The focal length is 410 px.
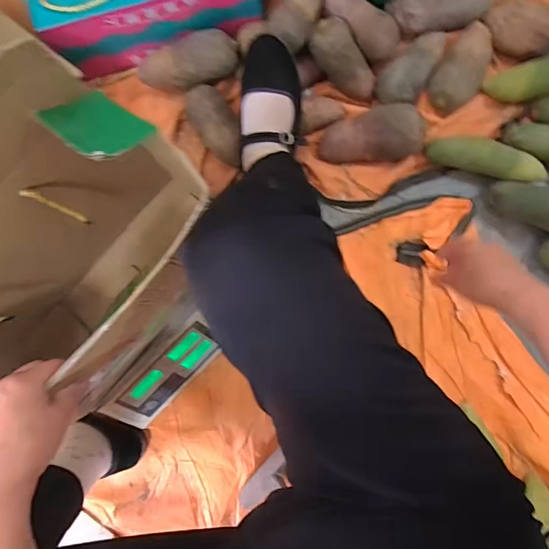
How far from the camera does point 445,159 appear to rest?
0.671 meters

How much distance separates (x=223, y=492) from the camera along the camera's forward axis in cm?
68.5

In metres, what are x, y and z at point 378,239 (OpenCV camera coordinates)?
(0.176, -0.059, 0.689)

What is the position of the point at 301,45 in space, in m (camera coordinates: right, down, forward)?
(0.041, -0.349, 0.624)

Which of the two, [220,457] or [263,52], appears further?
[220,457]

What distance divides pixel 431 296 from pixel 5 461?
0.608 metres

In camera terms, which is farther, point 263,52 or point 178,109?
point 178,109

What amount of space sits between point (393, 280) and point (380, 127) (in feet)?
0.817

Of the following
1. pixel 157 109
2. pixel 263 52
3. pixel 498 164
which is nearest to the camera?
pixel 263 52

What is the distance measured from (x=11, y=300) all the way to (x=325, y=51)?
56.5 centimetres

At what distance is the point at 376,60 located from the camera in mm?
677

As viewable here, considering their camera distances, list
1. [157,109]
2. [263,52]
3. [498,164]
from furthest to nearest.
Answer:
[157,109] > [498,164] > [263,52]

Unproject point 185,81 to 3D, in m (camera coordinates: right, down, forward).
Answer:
(-0.150, -0.325, 0.687)

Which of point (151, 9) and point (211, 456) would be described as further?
point (211, 456)

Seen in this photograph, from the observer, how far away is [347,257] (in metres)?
0.691

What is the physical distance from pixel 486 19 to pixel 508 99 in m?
0.139

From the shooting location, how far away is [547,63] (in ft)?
2.080

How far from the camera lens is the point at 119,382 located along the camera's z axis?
2.004 feet

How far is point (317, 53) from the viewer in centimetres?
63.3

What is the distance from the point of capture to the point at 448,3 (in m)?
0.667

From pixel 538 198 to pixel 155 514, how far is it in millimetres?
813

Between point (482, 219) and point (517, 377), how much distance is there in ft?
0.873

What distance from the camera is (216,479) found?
688 mm
